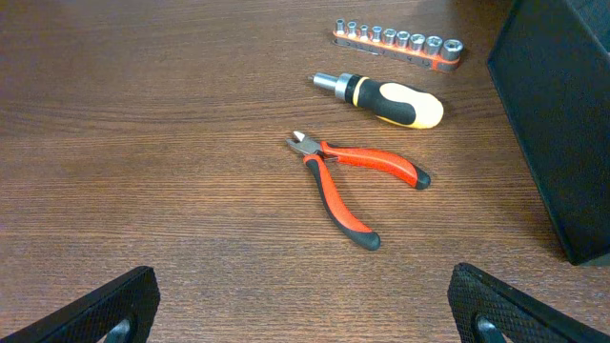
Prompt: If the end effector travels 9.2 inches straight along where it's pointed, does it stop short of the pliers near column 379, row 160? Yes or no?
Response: no

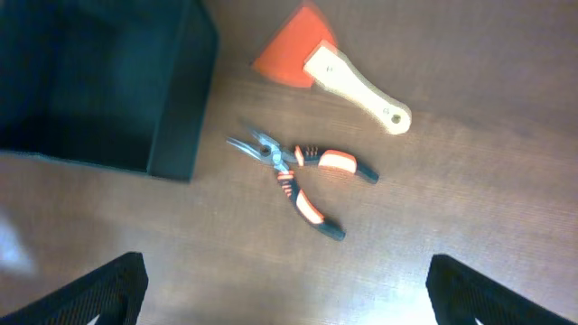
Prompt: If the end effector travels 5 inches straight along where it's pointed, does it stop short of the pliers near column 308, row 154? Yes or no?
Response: yes

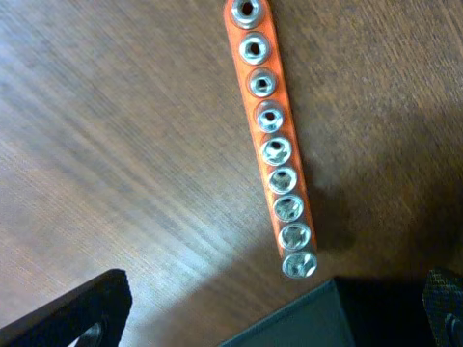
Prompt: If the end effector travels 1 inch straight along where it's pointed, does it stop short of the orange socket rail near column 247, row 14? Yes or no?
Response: yes

